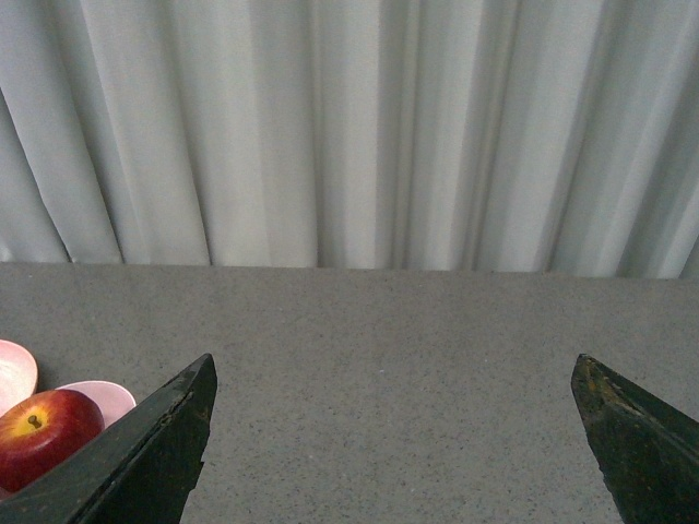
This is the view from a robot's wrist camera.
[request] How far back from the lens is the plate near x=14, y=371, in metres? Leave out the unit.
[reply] 0.480
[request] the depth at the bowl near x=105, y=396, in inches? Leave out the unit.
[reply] 16.4
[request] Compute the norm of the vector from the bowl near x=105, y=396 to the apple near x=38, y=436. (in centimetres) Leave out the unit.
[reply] 9.6
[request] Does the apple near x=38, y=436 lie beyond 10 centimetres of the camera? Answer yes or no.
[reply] Yes
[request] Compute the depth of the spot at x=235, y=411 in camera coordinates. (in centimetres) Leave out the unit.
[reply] 45.0
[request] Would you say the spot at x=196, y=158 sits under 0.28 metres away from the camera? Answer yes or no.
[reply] No
